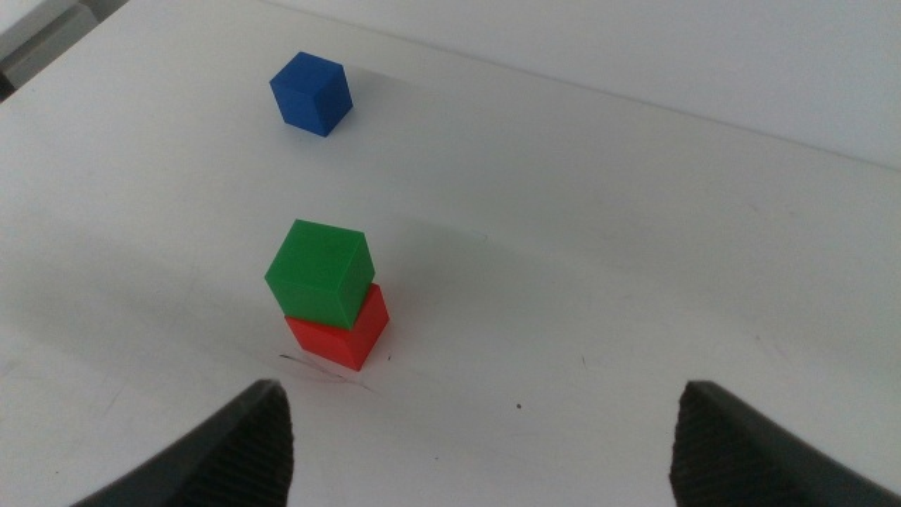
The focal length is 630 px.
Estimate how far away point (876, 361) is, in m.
0.450
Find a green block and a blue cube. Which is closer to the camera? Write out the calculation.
Green block: pixel (320, 273), depth ≈ 40.6 cm
Blue cube: pixel (311, 90), depth ≈ 59.5 cm
Depths: 40.6 < 59.5
Closer to the camera: green block
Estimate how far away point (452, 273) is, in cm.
52.5
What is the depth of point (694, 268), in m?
0.509
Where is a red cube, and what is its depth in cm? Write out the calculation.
Pixel: (335, 344)
Endpoints: (305, 349), (389, 317)
Span in the image = √((389 - 305)² + (349 - 317)²) = 90 px
Physical span ≈ 6.8 cm
Depth = focal length · physical span / span in the image = 630 · 6.8 / 90 = 47.6 cm
